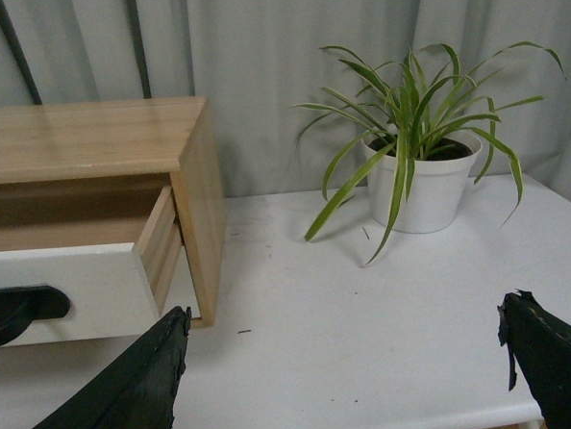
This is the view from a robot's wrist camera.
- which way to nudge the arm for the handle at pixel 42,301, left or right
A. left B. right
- A.
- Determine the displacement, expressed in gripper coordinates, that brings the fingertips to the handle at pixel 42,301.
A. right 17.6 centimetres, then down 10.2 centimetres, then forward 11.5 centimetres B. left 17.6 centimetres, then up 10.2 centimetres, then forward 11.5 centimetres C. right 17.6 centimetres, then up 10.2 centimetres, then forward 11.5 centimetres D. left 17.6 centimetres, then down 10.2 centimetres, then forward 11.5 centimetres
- D.
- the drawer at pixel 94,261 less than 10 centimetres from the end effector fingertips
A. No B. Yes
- A.
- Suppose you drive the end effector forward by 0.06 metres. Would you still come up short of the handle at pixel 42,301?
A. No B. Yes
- B.
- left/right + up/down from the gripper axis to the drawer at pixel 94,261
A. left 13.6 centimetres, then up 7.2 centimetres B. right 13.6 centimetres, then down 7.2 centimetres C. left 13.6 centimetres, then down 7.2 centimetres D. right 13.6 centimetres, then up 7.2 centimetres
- C.
